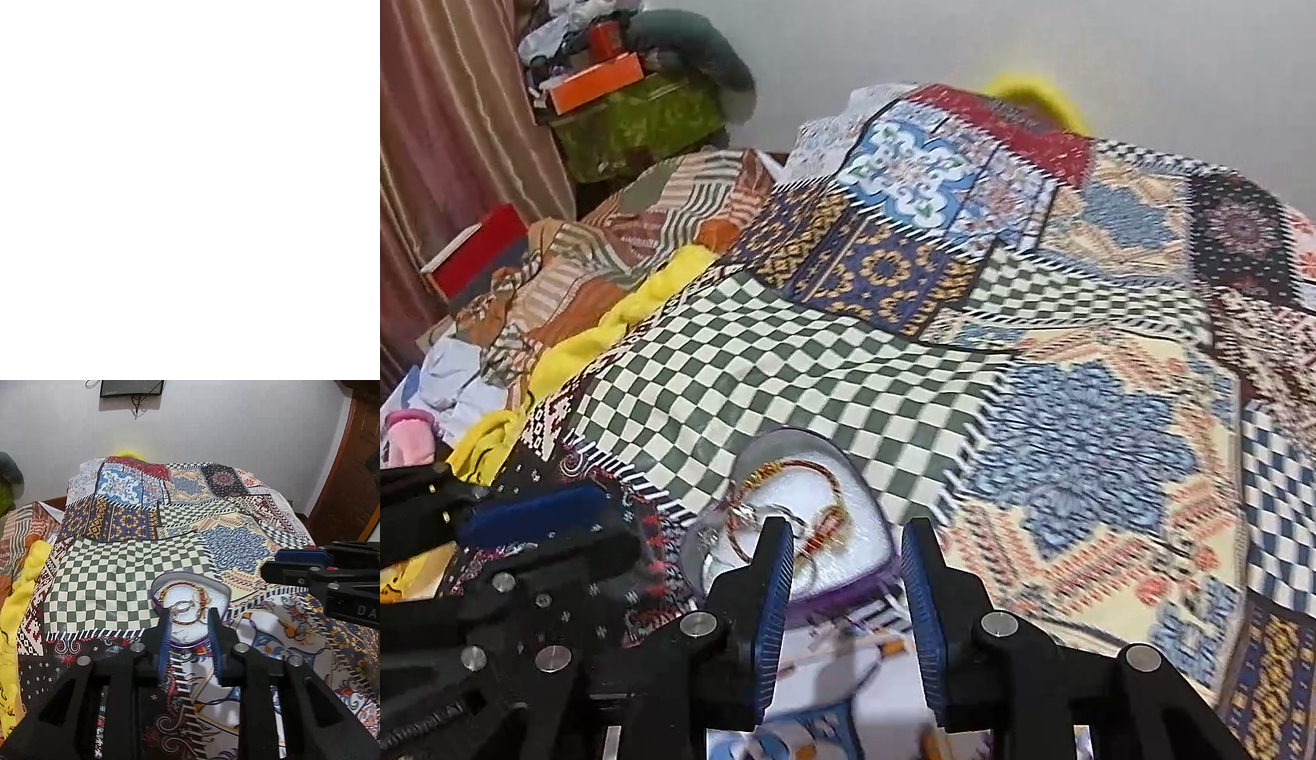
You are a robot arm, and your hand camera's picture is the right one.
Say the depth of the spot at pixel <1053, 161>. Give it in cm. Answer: 51.7cm
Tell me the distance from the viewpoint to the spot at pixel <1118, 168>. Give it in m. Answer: 0.522m
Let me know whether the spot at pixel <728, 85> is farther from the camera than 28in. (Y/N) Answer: Y
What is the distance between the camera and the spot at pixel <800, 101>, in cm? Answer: 135.8cm
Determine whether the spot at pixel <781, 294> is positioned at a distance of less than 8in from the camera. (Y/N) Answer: N
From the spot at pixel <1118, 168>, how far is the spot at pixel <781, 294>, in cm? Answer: 48.2cm
